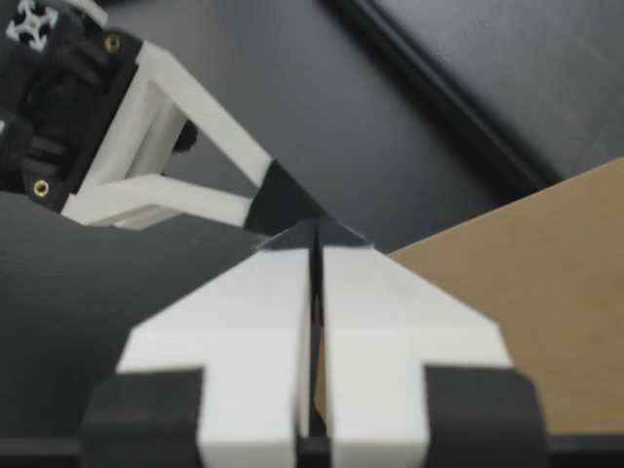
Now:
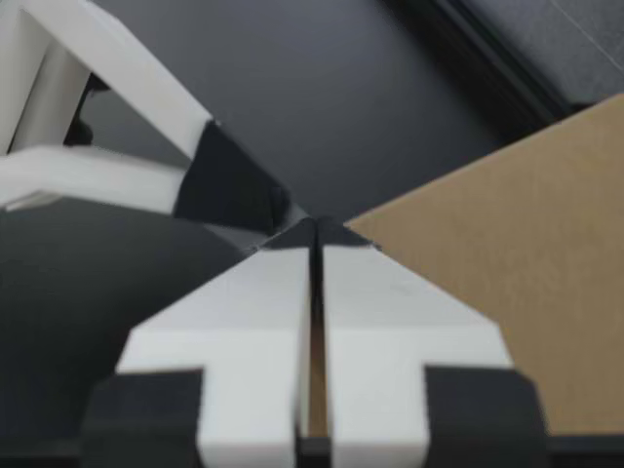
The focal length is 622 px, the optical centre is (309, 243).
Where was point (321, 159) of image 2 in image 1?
[358, 225]
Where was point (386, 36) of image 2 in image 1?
[409, 127]
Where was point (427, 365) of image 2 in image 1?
on the gripper
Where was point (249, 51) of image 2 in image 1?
[297, 138]
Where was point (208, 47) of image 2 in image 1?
[263, 135]
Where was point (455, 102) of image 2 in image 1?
[468, 180]
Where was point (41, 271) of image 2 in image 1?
[132, 311]
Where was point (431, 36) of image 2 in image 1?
[446, 128]
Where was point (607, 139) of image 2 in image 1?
[583, 199]
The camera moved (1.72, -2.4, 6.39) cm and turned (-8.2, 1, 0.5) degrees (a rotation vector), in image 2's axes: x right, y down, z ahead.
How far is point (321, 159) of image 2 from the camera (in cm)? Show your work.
Match in image 1: (358, 225)
Lens distortion: small
Corrected for the turn = (358, 225) rotated by (8.2, -1, -0.5) degrees = (347, 135)
Disparity in x = 347 − 321 = 26 px
Pixels from centre = 347 − 309 = 38 px
Depth = (focal length × move right − pixels from centre × move ahead) / disparity = (622 × 1.72 − 38 × 6.39) / 26 = (1069.84 − 242.82) / 26 = 827.02 / 26 = 31.8 cm
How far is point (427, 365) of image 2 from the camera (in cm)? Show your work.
Match in image 1: it moves with the camera, so can't triangulate
Depth ≈ 6.2 cm
